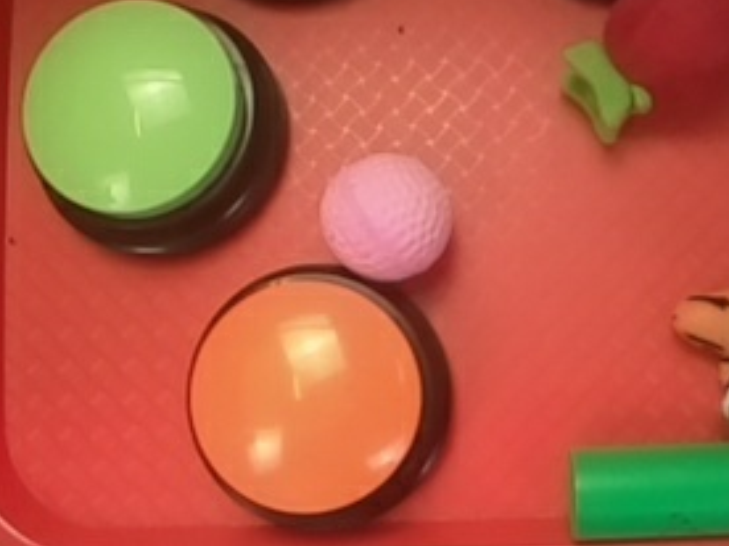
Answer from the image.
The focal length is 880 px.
**Question:** Locate a red tray with one point. If something is missing from the image, reply "N/A".
**Answer:** (497,528)

**Question:** Point to the pink ball. If something is missing from the image, reply "N/A".
**Answer:** (389,214)

**Question:** What's the camera depth reading for the surface at (664,133)? Reply in plain English.
**Answer:** Its depth is about 29.2 cm.

